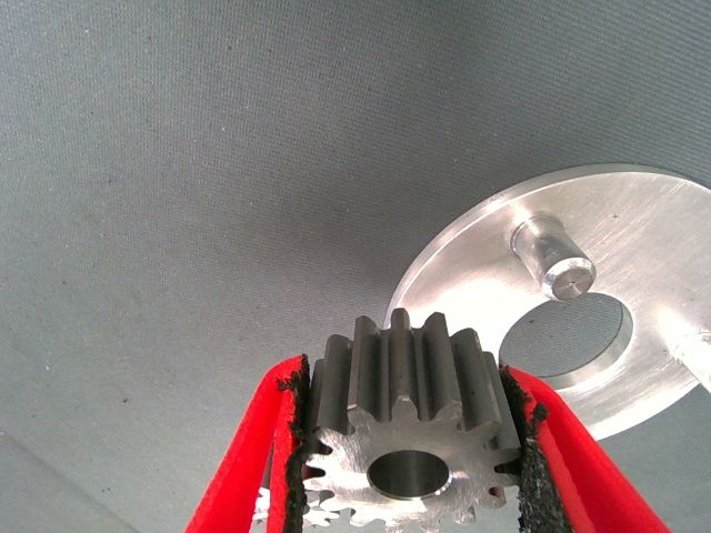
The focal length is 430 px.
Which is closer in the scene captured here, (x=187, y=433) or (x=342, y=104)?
(x=342, y=104)

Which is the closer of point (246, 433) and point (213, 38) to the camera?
point (246, 433)

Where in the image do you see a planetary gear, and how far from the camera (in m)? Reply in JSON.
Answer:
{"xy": [406, 428], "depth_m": 0.073}

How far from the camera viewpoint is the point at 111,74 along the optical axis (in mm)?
108

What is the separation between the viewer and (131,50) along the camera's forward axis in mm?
105

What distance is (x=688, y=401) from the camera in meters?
0.19

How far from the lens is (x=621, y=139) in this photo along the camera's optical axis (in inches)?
4.93

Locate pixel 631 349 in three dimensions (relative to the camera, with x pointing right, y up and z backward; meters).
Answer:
(0.102, -0.030, -0.163)

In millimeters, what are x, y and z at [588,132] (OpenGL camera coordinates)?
(65, 40, -123)

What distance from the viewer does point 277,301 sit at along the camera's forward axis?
0.15 meters

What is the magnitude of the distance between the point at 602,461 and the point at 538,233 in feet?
0.25

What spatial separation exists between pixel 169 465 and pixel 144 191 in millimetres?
138

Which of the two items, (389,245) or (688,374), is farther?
(688,374)

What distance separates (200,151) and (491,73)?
0.08 metres

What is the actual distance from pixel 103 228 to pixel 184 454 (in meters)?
0.12

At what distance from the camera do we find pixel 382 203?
13.2 centimetres

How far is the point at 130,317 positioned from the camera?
150mm

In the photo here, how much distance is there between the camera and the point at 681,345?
16.0 centimetres
